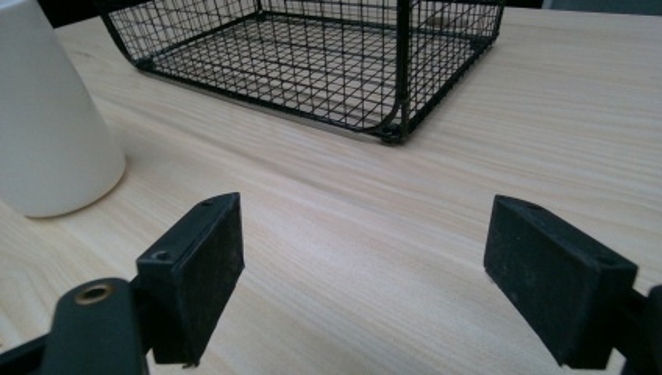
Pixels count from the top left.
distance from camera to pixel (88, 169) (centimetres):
19.0
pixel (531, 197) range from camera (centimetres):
18.1
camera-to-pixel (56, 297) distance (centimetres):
15.5
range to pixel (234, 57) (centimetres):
36.7
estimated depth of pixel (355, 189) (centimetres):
19.5
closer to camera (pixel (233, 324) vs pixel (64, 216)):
pixel (233, 324)
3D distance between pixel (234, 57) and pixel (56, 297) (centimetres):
28.7
